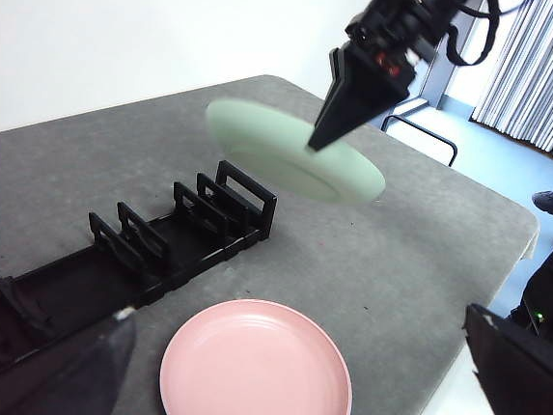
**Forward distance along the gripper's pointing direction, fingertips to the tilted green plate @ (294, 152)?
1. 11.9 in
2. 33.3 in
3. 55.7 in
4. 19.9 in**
1

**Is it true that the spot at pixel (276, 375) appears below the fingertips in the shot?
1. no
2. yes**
2

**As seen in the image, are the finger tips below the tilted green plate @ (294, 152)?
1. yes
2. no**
1

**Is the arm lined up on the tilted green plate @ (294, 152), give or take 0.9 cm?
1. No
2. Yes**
1

